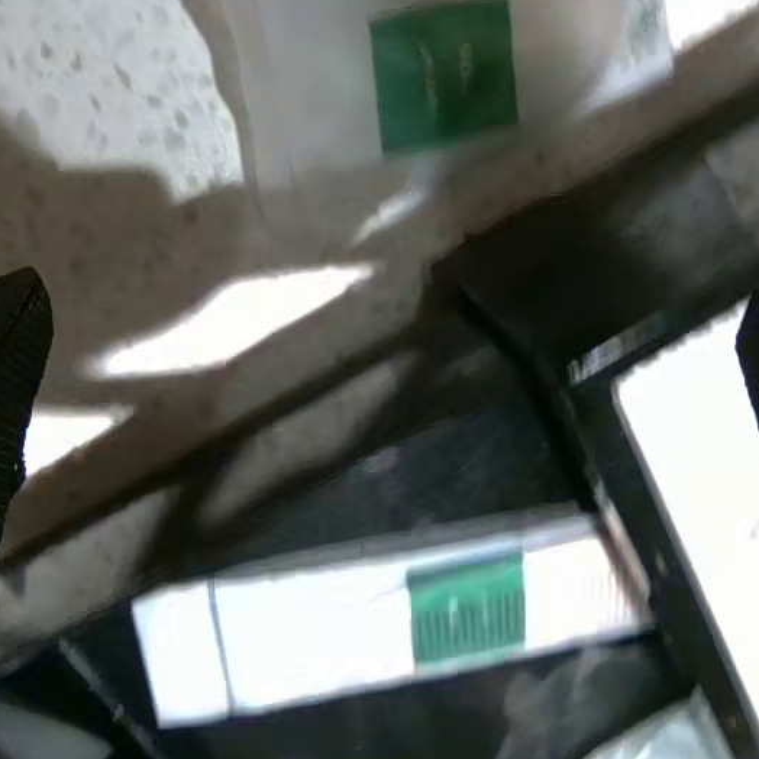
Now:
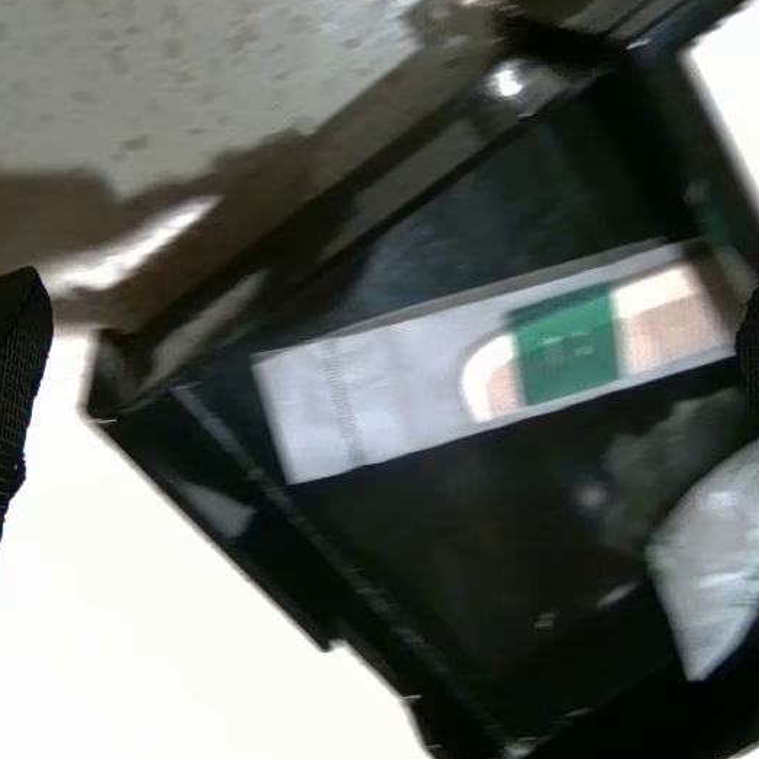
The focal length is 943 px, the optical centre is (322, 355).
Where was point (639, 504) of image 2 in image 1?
[533, 758]
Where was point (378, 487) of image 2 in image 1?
[253, 739]
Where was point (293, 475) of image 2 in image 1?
[163, 717]
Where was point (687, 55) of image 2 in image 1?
[614, 385]
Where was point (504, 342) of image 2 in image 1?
[402, 601]
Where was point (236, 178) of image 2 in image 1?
[134, 402]
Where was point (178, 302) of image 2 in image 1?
[56, 523]
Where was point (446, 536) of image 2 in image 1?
out of view
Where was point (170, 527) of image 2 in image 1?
hidden
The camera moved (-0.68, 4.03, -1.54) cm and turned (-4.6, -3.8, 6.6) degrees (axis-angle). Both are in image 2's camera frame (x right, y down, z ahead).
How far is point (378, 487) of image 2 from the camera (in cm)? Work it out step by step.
Same point in image 1: (253, 739)
Lens distortion: small
Without the rotation = (253, 739) rotated by (4.6, 3.8, -6.6) degrees = (356, 655)
Parallax in y = 655 - 487 = 168 px
Pixels from centre = 655 - 355 = 300 px
Depth = (focal length * move down - pixels from centre * move ahead) / parallax = (943 * 4.03 - 300 * (-1.54)) / 168 = (3800.29 - (-462)) / 168 = 4262.29 / 168 = 25.4 cm
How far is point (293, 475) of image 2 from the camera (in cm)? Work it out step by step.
Same point in image 1: (163, 717)
Lens distortion: small
Without the rotation = (163, 717) rotated by (4.6, 3.8, -6.6) degrees = (267, 642)
Parallax in y = 642 - 475 = 167 px
Pixels from centre = 642 - 355 = 287 px
Depth = (focal length * move down - pixels from centre * move ahead) / parallax = (943 * 4.03 - 287 * (-1.54)) / 167 = (3800.29 - (-441.98)) / 167 = 4242.27 / 167 = 25.4 cm
